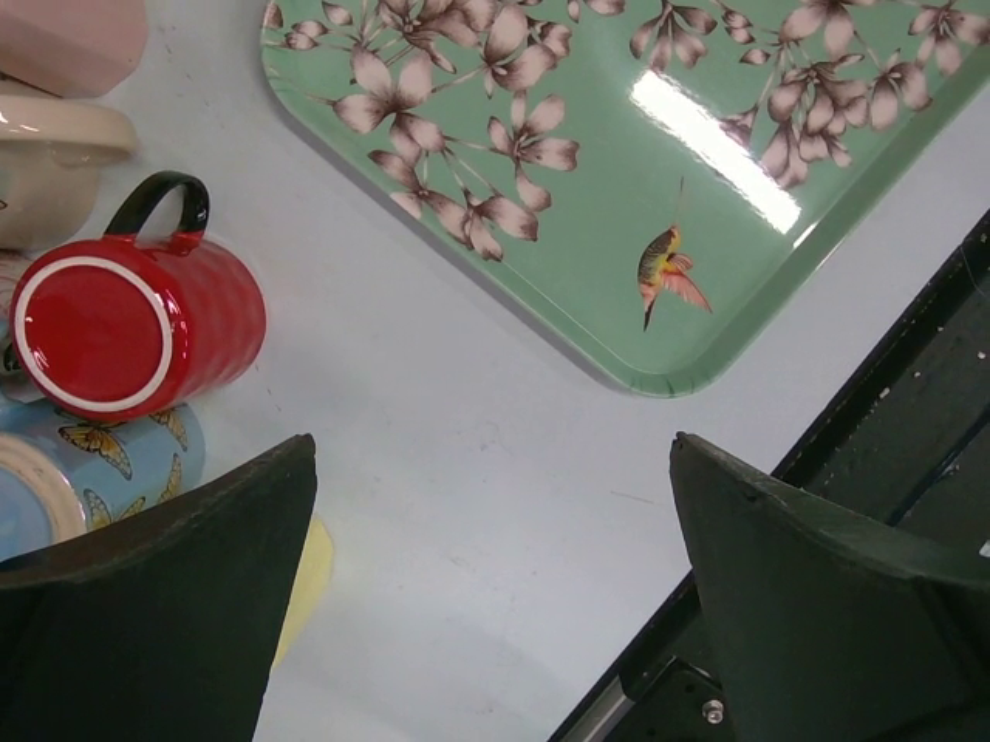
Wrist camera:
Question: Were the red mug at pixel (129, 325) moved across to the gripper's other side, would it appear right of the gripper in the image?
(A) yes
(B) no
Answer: (A)

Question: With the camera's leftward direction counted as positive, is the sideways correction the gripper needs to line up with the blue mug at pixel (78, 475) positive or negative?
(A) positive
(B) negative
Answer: (A)

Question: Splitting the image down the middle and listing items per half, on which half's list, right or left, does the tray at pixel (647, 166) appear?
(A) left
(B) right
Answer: (B)

